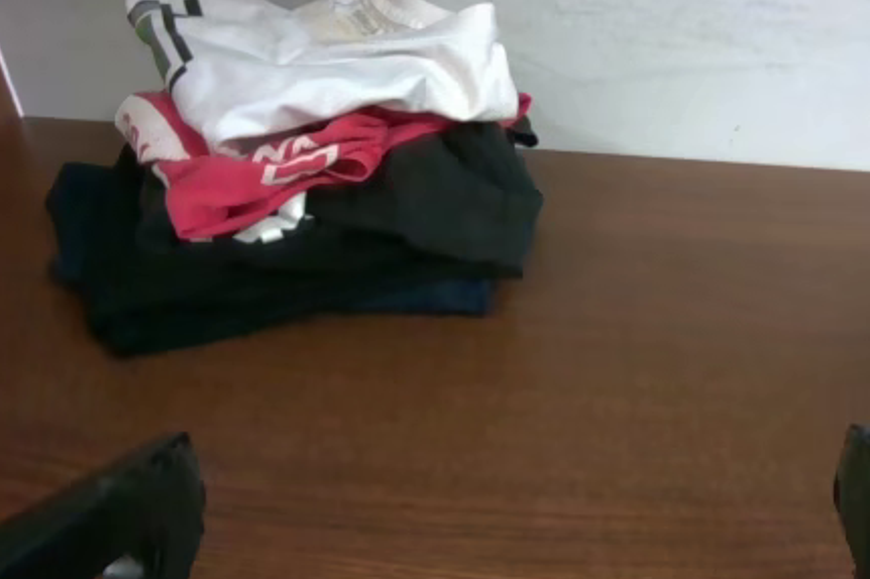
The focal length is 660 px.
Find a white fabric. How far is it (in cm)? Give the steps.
Position in the image: (287, 67)
Opposite edges: (168, 70), (503, 51)
Size in pixels = √((503 - 168)² + (70 - 51)²) = 336 px
True size ≈ 20.0 cm
Distance from the camera = focal length · true size / size in pixels = 660 · 20.0 / 336 = 39.3 cm
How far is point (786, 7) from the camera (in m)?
0.554
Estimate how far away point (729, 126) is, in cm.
60.8
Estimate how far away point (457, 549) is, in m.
0.268
